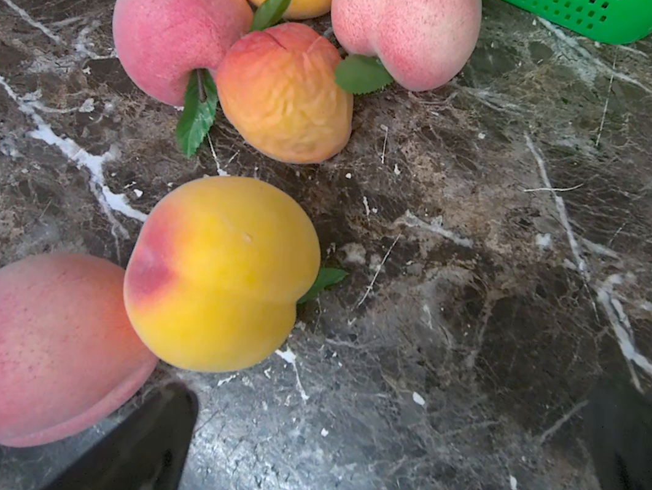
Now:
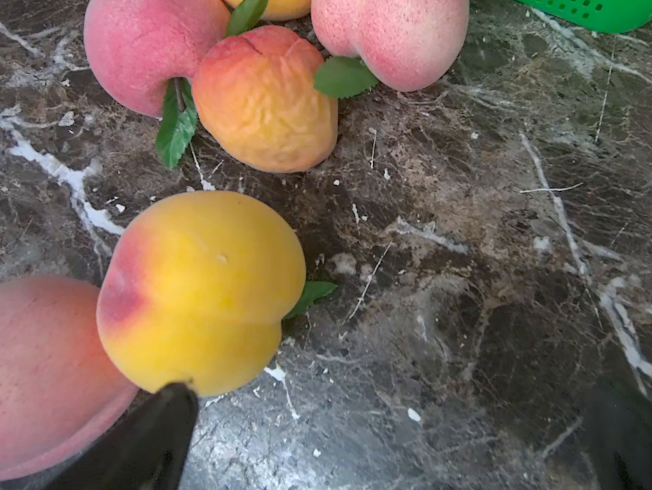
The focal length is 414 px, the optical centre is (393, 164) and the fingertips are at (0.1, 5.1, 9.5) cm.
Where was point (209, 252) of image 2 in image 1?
[235, 231]
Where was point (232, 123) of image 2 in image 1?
[255, 113]
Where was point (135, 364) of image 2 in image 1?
[162, 336]
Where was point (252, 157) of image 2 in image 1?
[271, 147]
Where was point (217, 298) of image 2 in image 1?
[240, 275]
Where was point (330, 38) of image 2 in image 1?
[349, 37]
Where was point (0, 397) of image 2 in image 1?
[32, 362]
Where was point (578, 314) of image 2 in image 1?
[576, 308]
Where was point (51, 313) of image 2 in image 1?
[79, 287]
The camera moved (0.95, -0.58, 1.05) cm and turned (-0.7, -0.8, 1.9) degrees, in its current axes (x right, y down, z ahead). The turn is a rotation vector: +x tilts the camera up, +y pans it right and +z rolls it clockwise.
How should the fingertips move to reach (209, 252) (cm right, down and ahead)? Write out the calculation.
Same point in image 1: (235, 231)
Lens distortion: small
Without the rotation = (235, 231) rotated by (0.7, 0.8, -1.9) degrees = (244, 231)
Shift in x = 244 - 209 = 35 px
Pixels from centre = 244 - 393 = -149 px
Depth = (focal length × move right - pixels from centre × move ahead) / shift = (414 × 0.95 - (-149) × 1.05) / 35 = (393.3 - (-156.45)) / 35 = 549.75 / 35 = 15.7 cm
Right of the camera ≈ -7.0 cm
Down from the camera ≈ 3.1 cm
From the fingertips = (right, down, depth) - fingertips = (-7.0, 3.1, 15.7) - (0.1, 5.1, 9.5) = (-7.1, -2.0, 6.2) cm
Between the fingers? no
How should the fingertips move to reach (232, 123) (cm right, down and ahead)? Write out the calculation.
Same point in image 1: (255, 113)
Lens distortion: small
Without the rotation = (255, 113) rotated by (0.7, 0.8, -1.9) degrees = (259, 113)
Shift in x = 259 - 232 = 27 px
Pixels from centre = 259 - 393 = -134 px
Depth = (focal length × move right - pixels from centre × move ahead) / shift = (414 × 0.95 - (-134) × 1.05) / 27 = (393.3 - (-140.7)) / 27 = 534 / 27 = 19.8 cm
Right of the camera ≈ -7.7 cm
Down from the camera ≈ -1.8 cm
From the fingertips = (right, down, depth) - fingertips = (-7.7, -1.8, 19.8) - (0.1, 5.1, 9.5) = (-7.8, -6.9, 10.3) cm
Between the fingers? no
